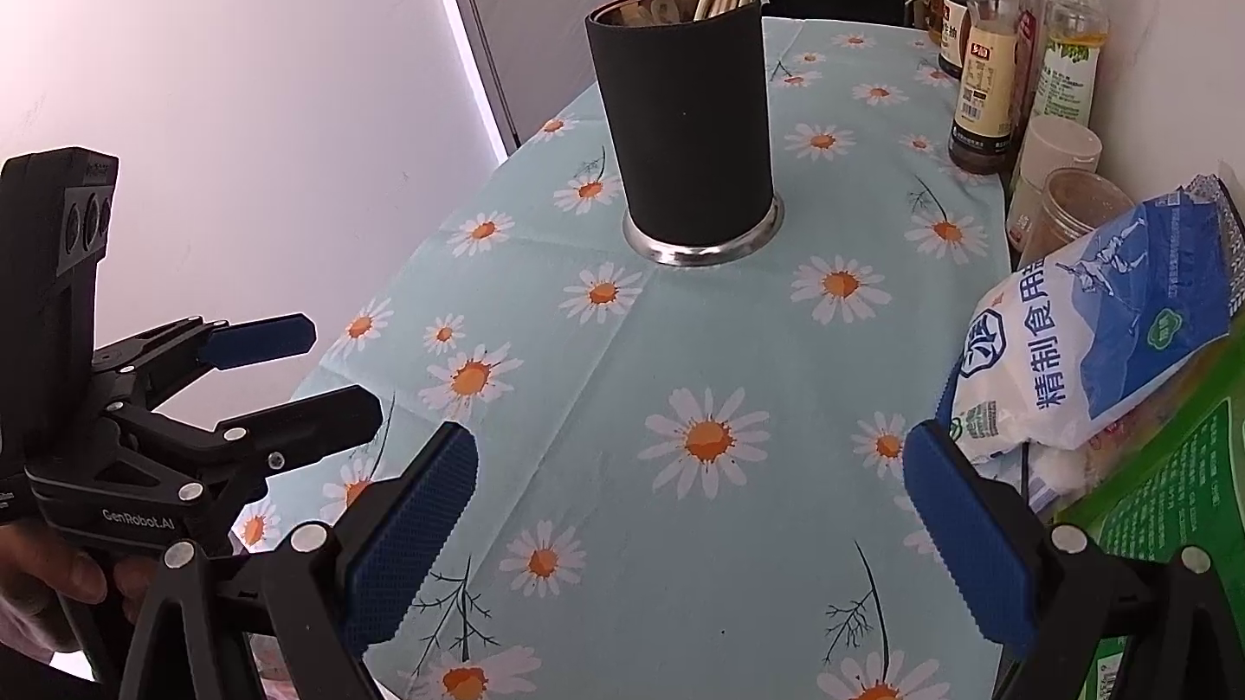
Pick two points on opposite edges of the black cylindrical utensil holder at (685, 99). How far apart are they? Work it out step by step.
Physical size ≈ 9.8 cm
Edges: (610, 131), (766, 107)
Size in the image = √((766 - 610)² + (131 - 107)²) = 158 px
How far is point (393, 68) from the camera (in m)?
1.376
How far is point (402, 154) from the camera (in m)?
1.502
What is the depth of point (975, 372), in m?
0.235
